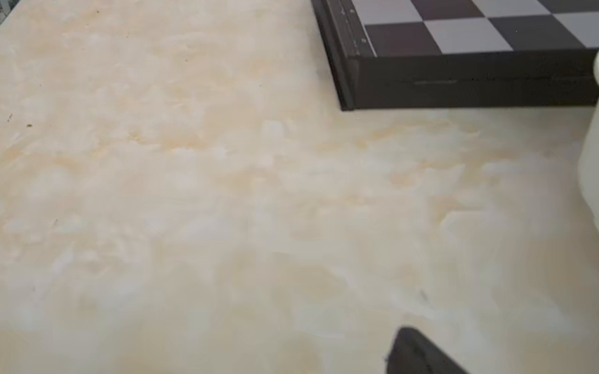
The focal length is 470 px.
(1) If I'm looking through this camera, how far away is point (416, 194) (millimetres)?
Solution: About 264 mm from the camera.
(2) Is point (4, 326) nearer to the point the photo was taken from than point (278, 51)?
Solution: yes
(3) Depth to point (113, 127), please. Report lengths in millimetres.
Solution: About 285 mm.
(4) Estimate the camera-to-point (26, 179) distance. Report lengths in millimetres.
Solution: Close to 250 mm.
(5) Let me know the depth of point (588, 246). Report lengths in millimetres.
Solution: Approximately 255 mm.
